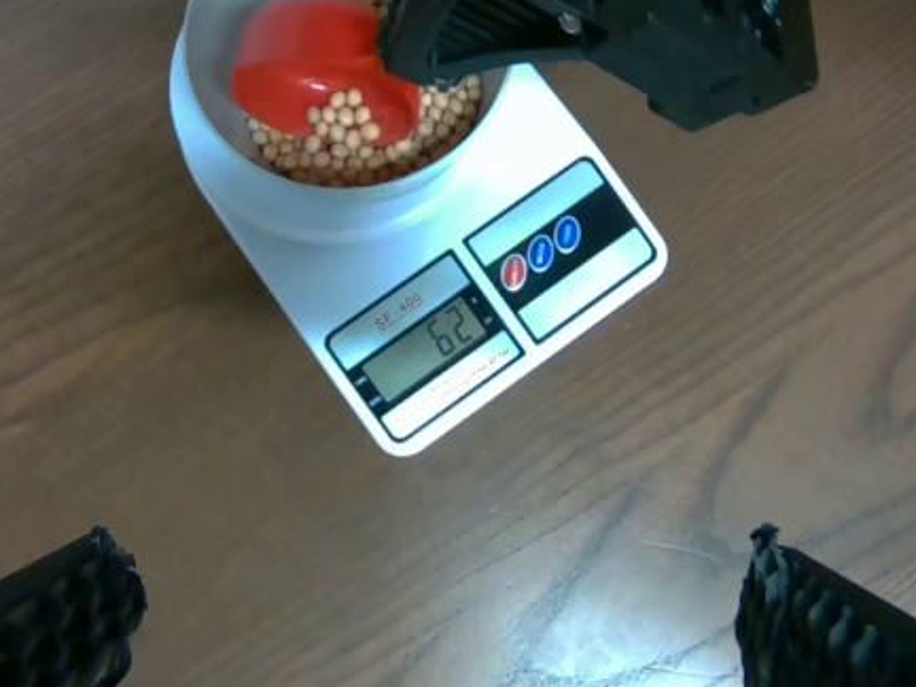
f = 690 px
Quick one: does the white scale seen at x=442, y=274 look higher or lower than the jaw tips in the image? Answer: In the image, the white scale seen at x=442, y=274 appears higher than the jaw tips.
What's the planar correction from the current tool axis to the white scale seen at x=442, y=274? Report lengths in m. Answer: The gripper should go 0.001 metres to the left and 0.033 metres down.
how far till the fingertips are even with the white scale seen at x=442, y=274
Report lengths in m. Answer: Roughly 0.207 metres.
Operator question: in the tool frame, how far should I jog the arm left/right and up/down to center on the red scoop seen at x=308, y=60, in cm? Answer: The alignment correction needed for the red scoop seen at x=308, y=60 in gripper coordinates is 4.2 centimetres to the left and 5.6 centimetres up.
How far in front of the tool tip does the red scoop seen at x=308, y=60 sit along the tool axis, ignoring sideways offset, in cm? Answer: About 16.0 centimetres along the axis.
